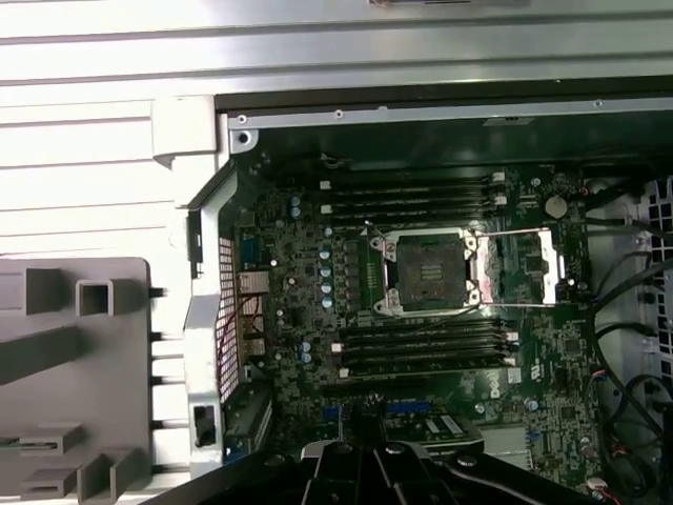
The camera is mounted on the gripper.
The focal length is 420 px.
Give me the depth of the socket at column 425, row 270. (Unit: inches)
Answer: 14.2
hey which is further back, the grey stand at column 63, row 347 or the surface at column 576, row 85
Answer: grey stand at column 63, row 347
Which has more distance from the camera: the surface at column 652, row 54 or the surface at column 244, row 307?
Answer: surface at column 652, row 54
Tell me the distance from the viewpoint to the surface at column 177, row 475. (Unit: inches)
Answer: 14.7
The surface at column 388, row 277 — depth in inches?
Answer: 14.2
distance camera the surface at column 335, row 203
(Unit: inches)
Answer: 14.1
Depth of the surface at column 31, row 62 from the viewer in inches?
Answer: 15.0
